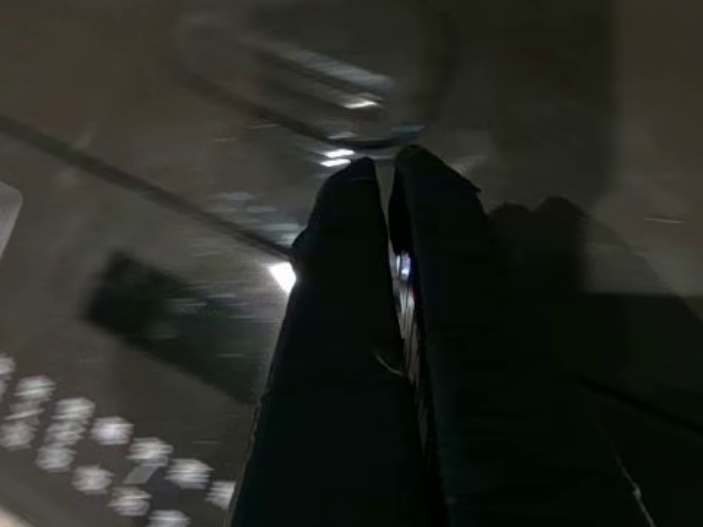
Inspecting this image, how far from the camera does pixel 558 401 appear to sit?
0.09 m

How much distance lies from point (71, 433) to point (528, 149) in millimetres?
110

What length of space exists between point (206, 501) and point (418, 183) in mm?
92

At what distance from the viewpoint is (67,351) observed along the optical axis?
0.643 ft

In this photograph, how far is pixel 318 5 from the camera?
18.4 centimetres

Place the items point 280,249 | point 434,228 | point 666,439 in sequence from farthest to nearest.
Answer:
point 280,249 → point 666,439 → point 434,228

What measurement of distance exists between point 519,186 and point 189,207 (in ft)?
0.22

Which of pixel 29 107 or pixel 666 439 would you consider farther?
pixel 29 107

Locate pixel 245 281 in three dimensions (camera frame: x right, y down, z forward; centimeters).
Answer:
(-2.1, 0.4, 18.6)

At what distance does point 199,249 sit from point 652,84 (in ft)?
0.30

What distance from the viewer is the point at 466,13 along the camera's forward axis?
6.94 inches

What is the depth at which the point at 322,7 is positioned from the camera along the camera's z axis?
18.3 centimetres

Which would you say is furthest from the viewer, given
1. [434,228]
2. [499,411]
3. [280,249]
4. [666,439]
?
[280,249]

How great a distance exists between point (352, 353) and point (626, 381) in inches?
3.37

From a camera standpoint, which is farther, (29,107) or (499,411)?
(29,107)

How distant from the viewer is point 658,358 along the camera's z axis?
0.17 m

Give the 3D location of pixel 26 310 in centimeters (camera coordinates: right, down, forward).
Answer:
(-7.1, 1.0, 20.0)

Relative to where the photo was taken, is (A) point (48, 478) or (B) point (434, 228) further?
(A) point (48, 478)

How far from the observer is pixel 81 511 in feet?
0.63

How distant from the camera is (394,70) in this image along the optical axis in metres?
0.18

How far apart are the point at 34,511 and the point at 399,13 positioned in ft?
0.42

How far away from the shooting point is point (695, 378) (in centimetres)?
16.3

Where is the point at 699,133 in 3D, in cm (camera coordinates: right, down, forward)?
(6.1, -2.3, 16.5)
